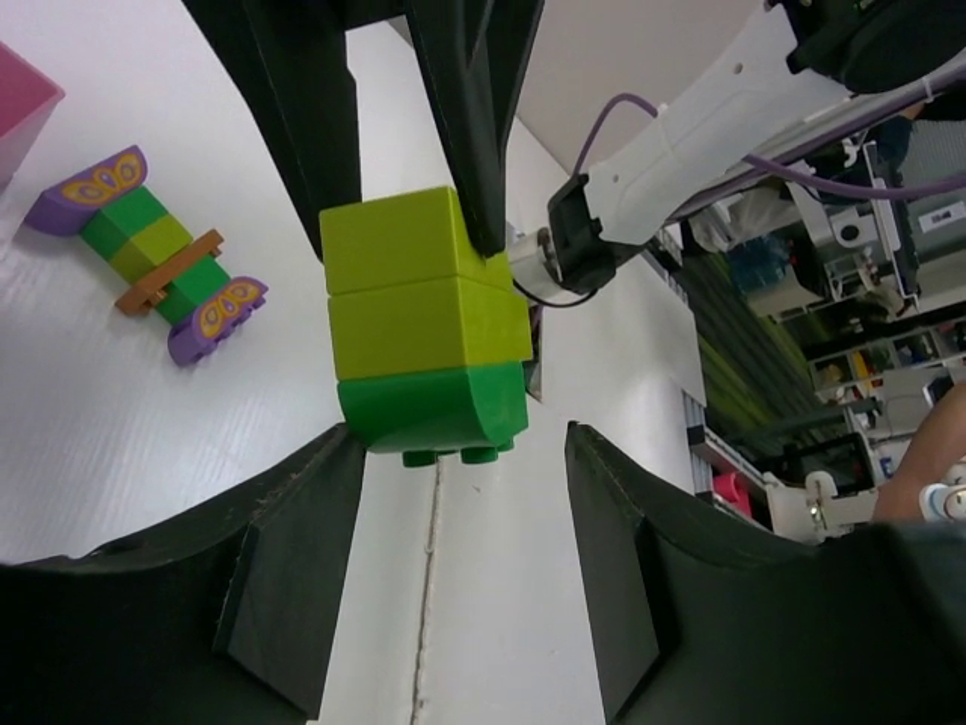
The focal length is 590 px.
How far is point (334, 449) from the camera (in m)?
0.126
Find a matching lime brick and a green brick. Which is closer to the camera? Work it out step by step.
Matching lime brick: pixel (397, 240), depth ≈ 12.6 cm
Green brick: pixel (206, 278), depth ≈ 33.9 cm
Compare the depths: 12.6 < 33.9
Closer to the camera: matching lime brick
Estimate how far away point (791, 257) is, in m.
5.321
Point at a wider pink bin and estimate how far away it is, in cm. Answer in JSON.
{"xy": [27, 94], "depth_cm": 26.0}
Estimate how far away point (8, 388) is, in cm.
27.6
